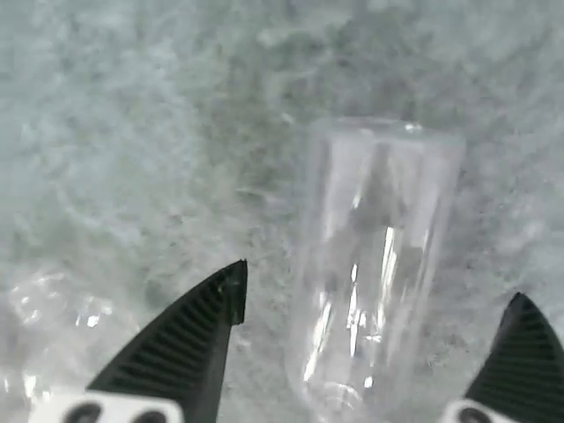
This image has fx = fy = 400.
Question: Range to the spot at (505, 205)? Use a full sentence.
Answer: The spot at (505, 205) sits 0.136m from the camera.

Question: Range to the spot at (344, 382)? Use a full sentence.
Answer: The spot at (344, 382) sits 0.165m from the camera.

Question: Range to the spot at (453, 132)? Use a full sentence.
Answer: The spot at (453, 132) sits 0.130m from the camera.

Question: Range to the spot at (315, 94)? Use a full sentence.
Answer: The spot at (315, 94) sits 0.129m from the camera.

